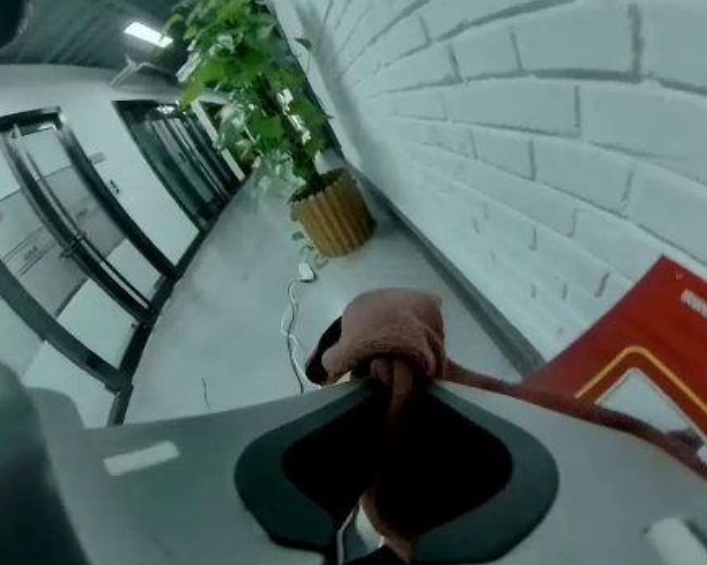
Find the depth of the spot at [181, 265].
316.7 cm
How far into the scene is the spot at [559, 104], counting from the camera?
13.0 cm
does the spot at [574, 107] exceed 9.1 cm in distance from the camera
Yep
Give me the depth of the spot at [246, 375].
111.7 cm
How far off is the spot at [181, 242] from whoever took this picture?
339.1 cm
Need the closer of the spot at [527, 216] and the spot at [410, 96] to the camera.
The spot at [527, 216]
